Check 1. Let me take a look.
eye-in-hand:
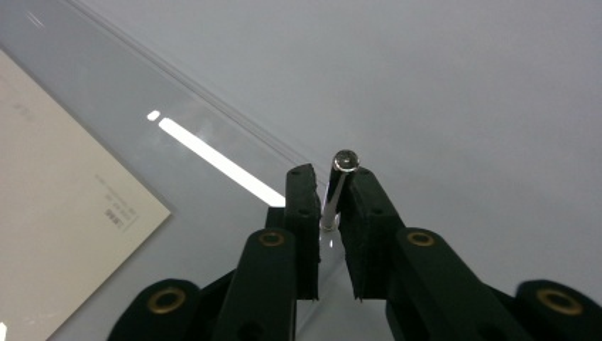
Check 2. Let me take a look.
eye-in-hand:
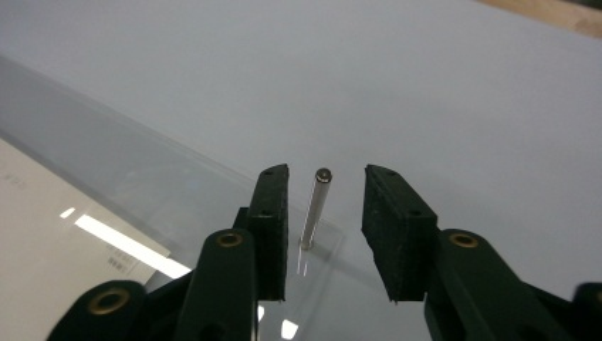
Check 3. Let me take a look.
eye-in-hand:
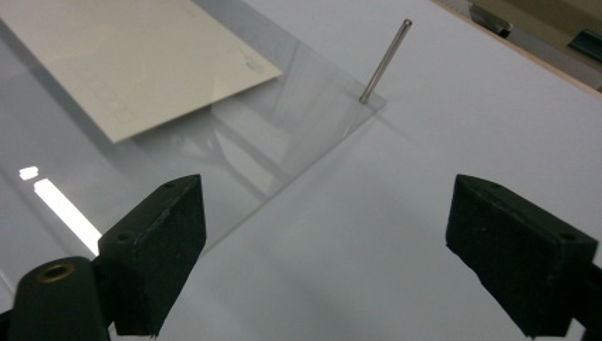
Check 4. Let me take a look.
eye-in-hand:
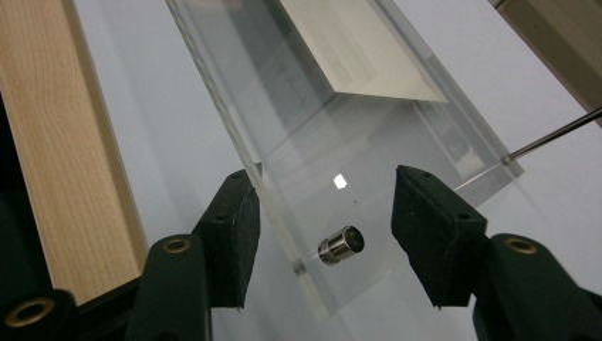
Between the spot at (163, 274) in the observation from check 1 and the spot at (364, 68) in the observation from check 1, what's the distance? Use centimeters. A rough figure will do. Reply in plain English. The distance is about 13 centimetres.
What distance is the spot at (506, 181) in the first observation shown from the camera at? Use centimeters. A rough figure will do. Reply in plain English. 14 centimetres or so.
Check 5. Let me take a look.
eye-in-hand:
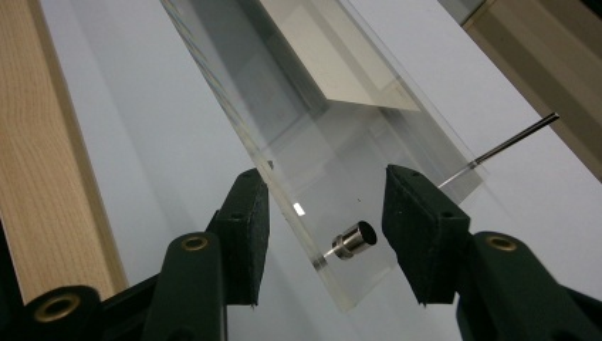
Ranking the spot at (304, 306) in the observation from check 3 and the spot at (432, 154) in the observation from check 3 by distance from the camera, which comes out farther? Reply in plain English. I'd go with the spot at (432, 154) in the observation from check 3.
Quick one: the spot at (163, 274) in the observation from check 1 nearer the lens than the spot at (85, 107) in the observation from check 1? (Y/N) Y
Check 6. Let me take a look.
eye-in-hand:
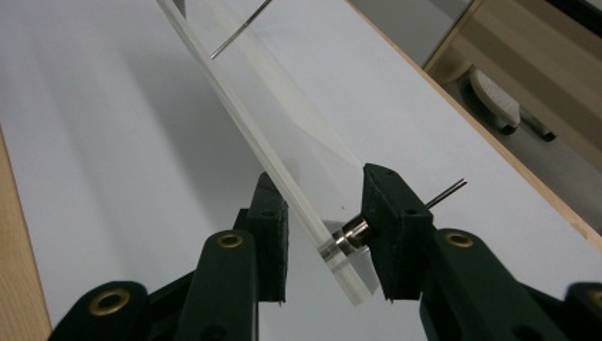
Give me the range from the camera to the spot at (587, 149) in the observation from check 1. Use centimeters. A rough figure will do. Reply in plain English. The camera is 14 centimetres from the spot at (587, 149) in the observation from check 1.
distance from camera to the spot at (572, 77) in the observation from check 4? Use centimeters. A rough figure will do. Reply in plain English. I'd say 113 centimetres.
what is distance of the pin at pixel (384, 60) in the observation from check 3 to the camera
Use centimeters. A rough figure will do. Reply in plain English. Depth: 22 centimetres.
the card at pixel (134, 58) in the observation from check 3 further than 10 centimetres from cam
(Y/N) Y
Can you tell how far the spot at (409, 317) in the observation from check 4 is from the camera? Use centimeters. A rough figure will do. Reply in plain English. Somewhere near 14 centimetres.
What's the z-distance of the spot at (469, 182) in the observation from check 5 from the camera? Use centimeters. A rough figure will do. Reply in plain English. 25 centimetres or so.
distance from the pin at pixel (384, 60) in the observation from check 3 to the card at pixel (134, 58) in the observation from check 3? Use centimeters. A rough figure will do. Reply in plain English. That's roughly 18 centimetres.
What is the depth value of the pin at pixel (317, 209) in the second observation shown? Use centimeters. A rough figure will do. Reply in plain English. The pin at pixel (317, 209) in the second observation shown sits about 10 centimetres away.
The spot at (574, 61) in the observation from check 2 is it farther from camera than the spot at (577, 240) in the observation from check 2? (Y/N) Y
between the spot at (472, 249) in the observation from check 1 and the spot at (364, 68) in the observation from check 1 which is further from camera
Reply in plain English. the spot at (364, 68) in the observation from check 1
